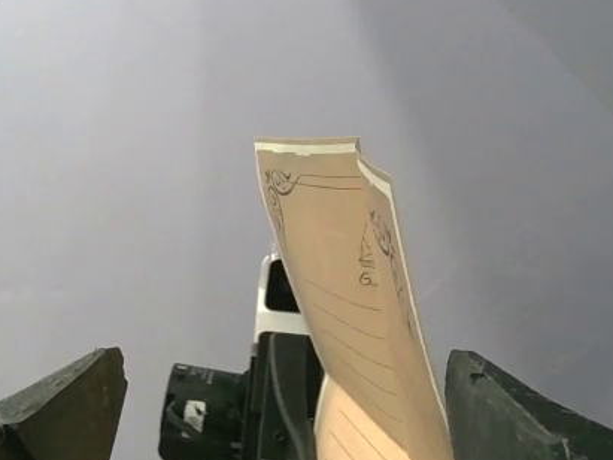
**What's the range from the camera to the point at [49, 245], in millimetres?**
774

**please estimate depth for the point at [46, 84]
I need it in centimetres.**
76.1

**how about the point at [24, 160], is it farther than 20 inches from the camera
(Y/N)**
Y

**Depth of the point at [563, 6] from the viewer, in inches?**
28.6

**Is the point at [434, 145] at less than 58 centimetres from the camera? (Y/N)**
N

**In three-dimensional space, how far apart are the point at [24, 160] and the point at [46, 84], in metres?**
0.091

